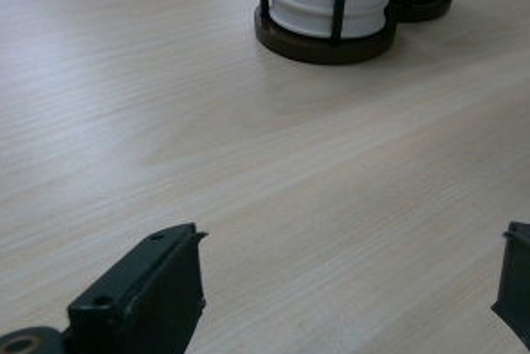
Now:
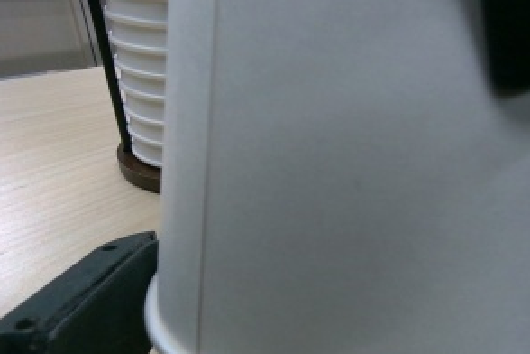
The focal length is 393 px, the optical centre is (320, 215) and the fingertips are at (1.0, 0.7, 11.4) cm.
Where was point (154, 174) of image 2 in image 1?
[300, 42]
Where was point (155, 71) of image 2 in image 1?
out of view
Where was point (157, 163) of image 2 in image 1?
[307, 31]
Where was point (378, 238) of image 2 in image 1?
out of view
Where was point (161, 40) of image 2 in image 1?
out of view
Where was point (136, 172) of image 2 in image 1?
[275, 36]
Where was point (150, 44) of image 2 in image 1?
out of view
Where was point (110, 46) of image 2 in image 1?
out of view
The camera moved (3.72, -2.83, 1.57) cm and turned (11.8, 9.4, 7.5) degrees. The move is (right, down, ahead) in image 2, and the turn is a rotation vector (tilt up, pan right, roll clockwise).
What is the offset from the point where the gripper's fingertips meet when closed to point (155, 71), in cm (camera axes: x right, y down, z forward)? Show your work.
In image 1: out of view, so can't triangulate
Estimated depth ≈ 22.8 cm
Right of the camera = (x - centre x) · depth / focal length = (155 - 320) · 22.8 / 393 = -9.6 cm
Down from the camera = (y - centre y) · depth / focal length = (71 - 215) · 22.8 / 393 = -8.4 cm
From the fingertips = (right, down, depth) - fingertips = (-9.6, -8.4, 22.8) - (1.0, 0.7, 11.4) = (-10.6, -9.1, 11.4) cm
If I closed now, would that point be between the fingertips? no
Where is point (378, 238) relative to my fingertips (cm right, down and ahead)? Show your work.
In image 1: out of view, so can't triangulate
Estimated depth ≈ 5.0 cm
Right of the camera = (x - centre x) · depth / focal length = (378 - 320) · 5.0 / 393 = 0.7 cm
Down from the camera = (y - centre y) · depth / focal length = (238 - 215) · 5.0 / 393 = 0.3 cm
From the fingertips = (right, down, depth) - fingertips = (0.7, 0.3, 5.0) - (1.0, 0.7, 11.4) = (-0.3, -0.4, -6.4) cm
If I closed now, would that point be between the fingertips? no
